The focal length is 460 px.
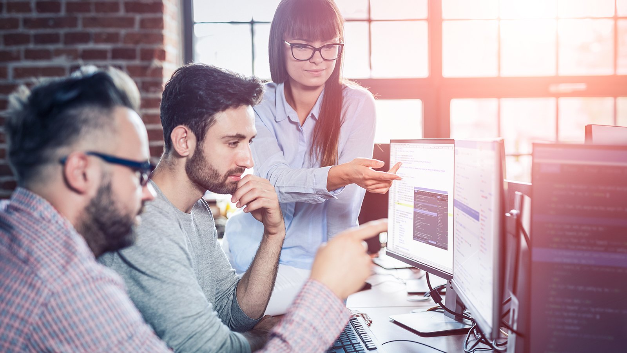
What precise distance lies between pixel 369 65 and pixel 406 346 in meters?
2.12

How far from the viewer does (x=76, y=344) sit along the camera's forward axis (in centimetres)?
65

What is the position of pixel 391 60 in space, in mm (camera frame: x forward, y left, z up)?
(2979, -507, 758)

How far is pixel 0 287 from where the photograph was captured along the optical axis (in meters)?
0.64

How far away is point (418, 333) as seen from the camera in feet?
4.28

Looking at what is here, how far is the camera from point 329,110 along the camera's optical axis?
176 centimetres

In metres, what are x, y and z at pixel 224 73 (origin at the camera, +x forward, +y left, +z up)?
(1.28, 0.25, 0.29)

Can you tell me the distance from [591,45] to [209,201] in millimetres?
2661

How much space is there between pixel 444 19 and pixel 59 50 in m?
2.29

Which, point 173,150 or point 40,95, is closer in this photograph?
point 40,95

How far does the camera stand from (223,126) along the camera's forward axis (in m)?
1.26

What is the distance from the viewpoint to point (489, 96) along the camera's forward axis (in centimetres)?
297

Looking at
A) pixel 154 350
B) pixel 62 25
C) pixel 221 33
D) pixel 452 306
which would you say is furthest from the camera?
pixel 221 33

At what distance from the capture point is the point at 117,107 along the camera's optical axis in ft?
2.63

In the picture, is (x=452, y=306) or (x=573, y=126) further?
(x=573, y=126)

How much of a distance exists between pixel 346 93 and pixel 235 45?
1381mm

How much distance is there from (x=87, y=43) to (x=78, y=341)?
7.24ft

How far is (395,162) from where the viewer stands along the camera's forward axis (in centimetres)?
150

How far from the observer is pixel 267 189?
1373mm

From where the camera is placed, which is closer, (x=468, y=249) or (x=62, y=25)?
(x=468, y=249)

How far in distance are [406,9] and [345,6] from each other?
403 millimetres

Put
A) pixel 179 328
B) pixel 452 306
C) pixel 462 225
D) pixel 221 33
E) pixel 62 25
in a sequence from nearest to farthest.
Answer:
1. pixel 179 328
2. pixel 462 225
3. pixel 452 306
4. pixel 62 25
5. pixel 221 33

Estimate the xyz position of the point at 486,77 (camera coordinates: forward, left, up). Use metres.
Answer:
(2.97, -1.12, 0.65)
